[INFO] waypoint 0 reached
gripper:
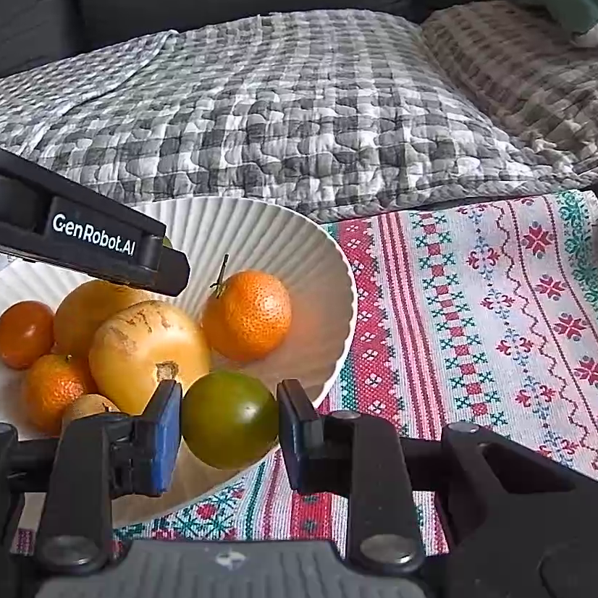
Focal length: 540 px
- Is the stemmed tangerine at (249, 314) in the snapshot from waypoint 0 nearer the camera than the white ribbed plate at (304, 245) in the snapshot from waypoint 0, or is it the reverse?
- The stemmed tangerine at (249, 314) in the snapshot from waypoint 0 and the white ribbed plate at (304, 245) in the snapshot from waypoint 0 differ in depth, and the closer of them is the stemmed tangerine.
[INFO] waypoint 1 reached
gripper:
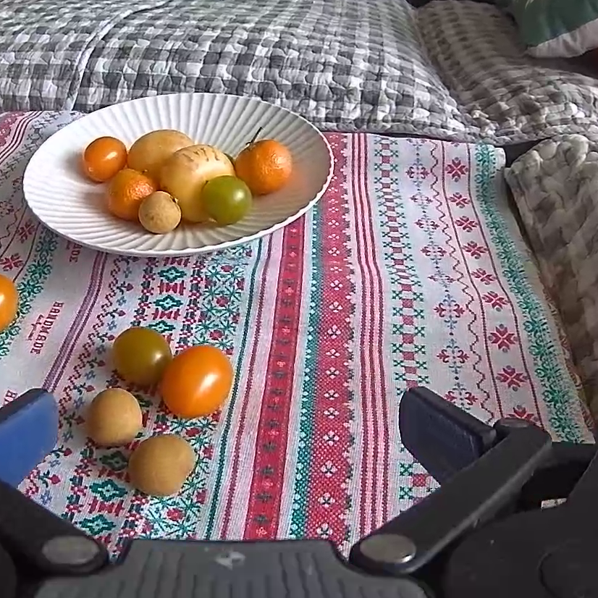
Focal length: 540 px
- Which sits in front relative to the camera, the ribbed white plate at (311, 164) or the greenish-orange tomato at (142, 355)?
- Between the ribbed white plate at (311, 164) and the greenish-orange tomato at (142, 355), the lens is nearest to the greenish-orange tomato.
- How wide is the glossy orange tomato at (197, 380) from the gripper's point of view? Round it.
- The glossy orange tomato at (197, 380) is approximately 3 cm in width.
